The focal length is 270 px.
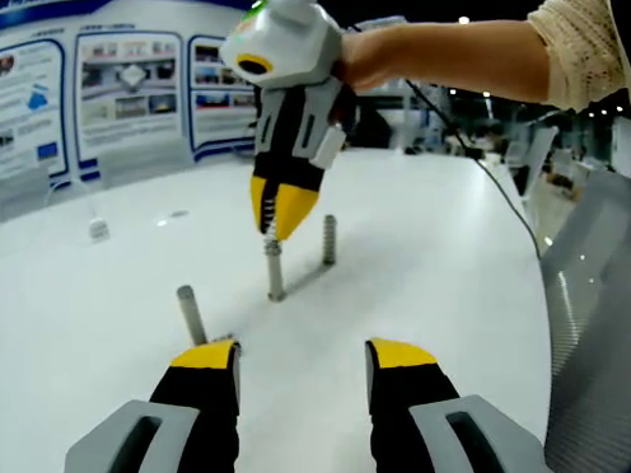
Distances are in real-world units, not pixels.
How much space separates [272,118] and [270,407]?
0.217m

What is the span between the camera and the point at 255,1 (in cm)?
194.4

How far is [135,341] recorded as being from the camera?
17.8 cm

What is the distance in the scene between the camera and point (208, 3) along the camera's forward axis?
1609 mm

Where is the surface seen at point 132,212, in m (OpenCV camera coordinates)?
(-0.404, -0.046, 0.500)

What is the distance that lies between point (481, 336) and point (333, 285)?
0.503ft

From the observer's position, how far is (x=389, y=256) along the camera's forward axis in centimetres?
32.8

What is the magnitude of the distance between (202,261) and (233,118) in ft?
7.671

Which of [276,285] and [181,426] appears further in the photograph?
[276,285]

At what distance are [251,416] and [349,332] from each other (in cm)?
10.3

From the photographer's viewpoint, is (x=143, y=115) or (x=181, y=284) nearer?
(x=181, y=284)

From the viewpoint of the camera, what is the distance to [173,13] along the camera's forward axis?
1.433 meters

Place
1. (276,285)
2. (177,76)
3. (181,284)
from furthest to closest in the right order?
(177,76), (181,284), (276,285)

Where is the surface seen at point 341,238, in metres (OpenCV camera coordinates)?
(0.037, 0.003, 0.380)

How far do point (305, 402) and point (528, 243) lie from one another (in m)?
0.413

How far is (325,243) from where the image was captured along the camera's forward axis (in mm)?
304

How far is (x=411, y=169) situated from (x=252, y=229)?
733 millimetres

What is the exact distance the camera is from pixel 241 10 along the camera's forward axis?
1.882 metres

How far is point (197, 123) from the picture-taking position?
2008 mm

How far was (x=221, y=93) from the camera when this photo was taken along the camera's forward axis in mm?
2088

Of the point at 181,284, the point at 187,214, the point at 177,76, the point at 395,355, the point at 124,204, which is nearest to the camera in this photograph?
the point at 395,355

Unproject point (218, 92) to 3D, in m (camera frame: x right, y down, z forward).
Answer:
(-0.862, -1.288, 2.055)

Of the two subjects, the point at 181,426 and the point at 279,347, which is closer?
the point at 181,426
